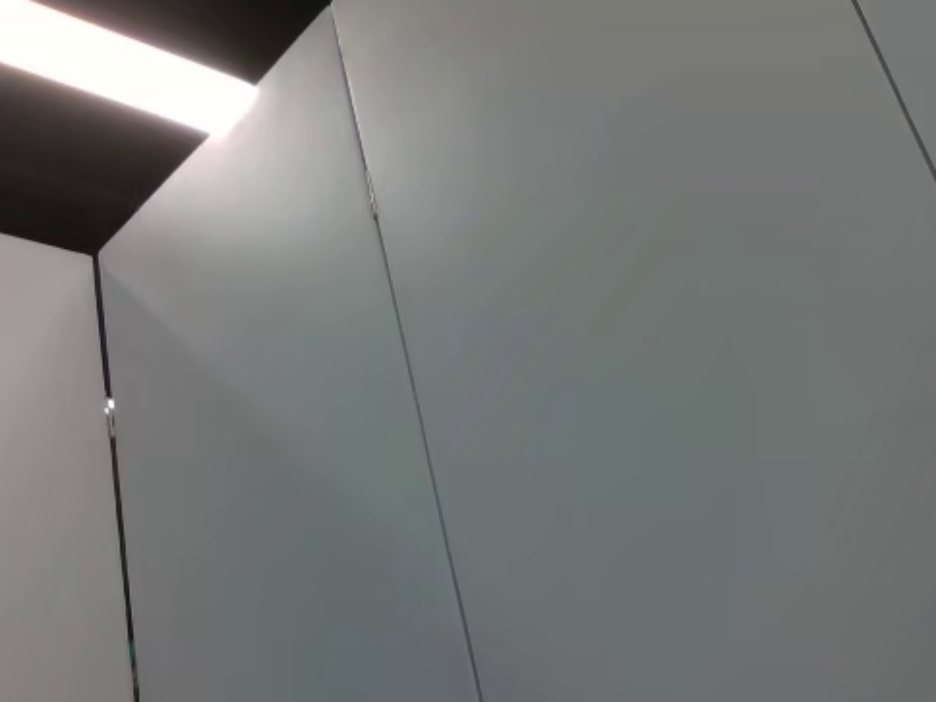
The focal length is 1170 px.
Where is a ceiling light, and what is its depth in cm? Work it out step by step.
Pixel: (6, 29)
Opposite edges: (83, 90), (106, 30)
Apparent size = √((106 - 83)² + (90 - 30)²) = 64 px
Real size ≈ 12.3 cm
Distance from the camera = focal length · real size / apparent size = 1170 · 12.3 / 64 = 224.9 cm
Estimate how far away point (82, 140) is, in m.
2.771
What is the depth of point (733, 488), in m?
0.648
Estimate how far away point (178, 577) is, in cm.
103.2
